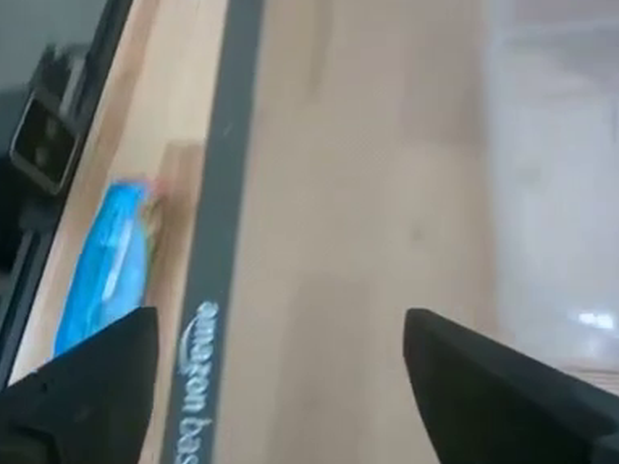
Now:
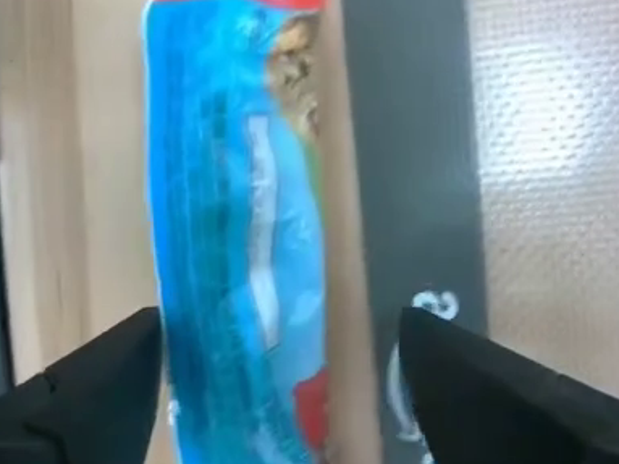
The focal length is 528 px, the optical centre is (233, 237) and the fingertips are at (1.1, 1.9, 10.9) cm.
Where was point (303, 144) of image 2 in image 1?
[146, 241]
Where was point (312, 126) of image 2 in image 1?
[151, 235]
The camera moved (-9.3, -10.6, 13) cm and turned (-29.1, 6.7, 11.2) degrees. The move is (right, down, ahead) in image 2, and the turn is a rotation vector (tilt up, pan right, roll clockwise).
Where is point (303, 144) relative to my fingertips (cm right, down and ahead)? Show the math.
Same point in image 1: (146, 241)
Lens distortion: small
Without the rotation = (146, 241) rotated by (29.1, -6.7, -11.2) degrees = (38, -26)
Disparity in x = 38 - 303 = -265 px
Pixels from centre = 38 - 233 = -195 px
Depth = (focal length * move right - pixels from centre * move ahead) / disparity = (528 * (-9.3) - (-195) * 13) / (-265) = (-4910.4 - (-2535)) / (-265) = -2375.4 / (-265) = 9.0 cm
Right of the camera = (x - centre x) * depth / focal length = (303 - 233) * 9.0 / 528 = 1.2 cm
Down from the camera = (y - centre y) * depth / focal length = (144 - 237) * 9.0 / 528 = -1.6 cm
From the fingertips = (right, down, depth) - fingertips = (1.2, -1.6, 9.0) - (1.1, 1.9, 10.9) = (0.1, -3.5, -1.9) cm
Would closing now pinch that exact spot? no
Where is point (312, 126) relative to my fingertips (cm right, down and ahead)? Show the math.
Same point in image 1: (151, 235)
Lens distortion: small
Without the rotation = (151, 235) rotated by (29.1, -6.7, -11.2) degrees = (41, -35)
Disparity in x = 41 - 312 = -271 px
Pixels from centre = 41 - 233 = -192 px
Depth = (focal length * move right - pixels from centre * move ahead) / disparity = (528 * (-9.3) - (-192) * 13) / (-271) = (-4910.4 - (-2496)) / (-271) = -2414.4 / (-271) = 8.9 cm
Right of the camera = (x - centre x) * depth / focal length = (312 - 233) * 8.9 / 528 = 1.3 cm
Down from the camera = (y - centre y) * depth / focal length = (126 - 237) * 8.9 / 528 = -1.9 cm
From the fingertips = (right, down, depth) - fingertips = (1.3, -1.9, 8.9) - (1.1, 1.9, 10.9) = (0.2, -3.8, -2.0) cm
Would closing now pinch that exact spot? no
